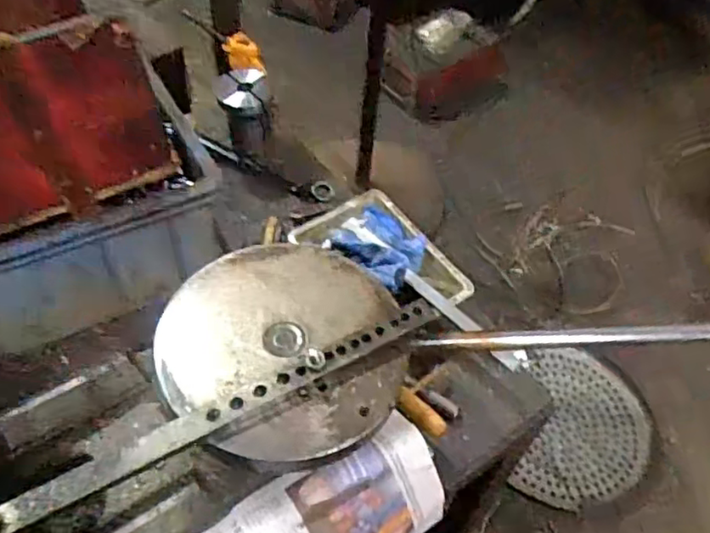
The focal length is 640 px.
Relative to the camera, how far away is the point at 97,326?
26.24 inches

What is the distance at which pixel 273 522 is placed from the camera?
50.5 centimetres

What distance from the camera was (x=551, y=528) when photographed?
1.277 metres

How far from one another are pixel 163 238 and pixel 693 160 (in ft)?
5.579

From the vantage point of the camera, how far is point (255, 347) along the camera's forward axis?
1.599ft

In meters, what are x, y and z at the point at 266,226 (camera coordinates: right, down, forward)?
(-0.103, -0.047, 0.743)

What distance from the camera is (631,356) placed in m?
1.441

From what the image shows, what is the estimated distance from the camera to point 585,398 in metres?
1.415

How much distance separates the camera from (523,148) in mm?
2294

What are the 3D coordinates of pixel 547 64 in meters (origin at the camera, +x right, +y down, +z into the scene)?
(0.682, -0.716, 2.266)

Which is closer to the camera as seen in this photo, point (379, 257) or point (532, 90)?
point (379, 257)

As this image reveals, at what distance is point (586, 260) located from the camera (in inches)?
66.42

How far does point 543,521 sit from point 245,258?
1.020 meters

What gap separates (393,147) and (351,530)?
144.7 centimetres

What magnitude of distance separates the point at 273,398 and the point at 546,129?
2.095 metres

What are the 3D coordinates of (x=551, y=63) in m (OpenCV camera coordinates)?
(0.697, -0.722, 2.266)

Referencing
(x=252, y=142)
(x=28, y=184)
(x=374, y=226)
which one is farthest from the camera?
(x=252, y=142)

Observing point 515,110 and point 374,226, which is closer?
point 374,226

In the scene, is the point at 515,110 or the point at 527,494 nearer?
the point at 527,494

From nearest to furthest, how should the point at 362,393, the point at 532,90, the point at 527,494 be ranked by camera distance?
the point at 362,393, the point at 527,494, the point at 532,90

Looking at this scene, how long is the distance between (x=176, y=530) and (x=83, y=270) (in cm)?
30.7

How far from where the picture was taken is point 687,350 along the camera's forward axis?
56.69 inches

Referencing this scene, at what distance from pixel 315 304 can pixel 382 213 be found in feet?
0.738
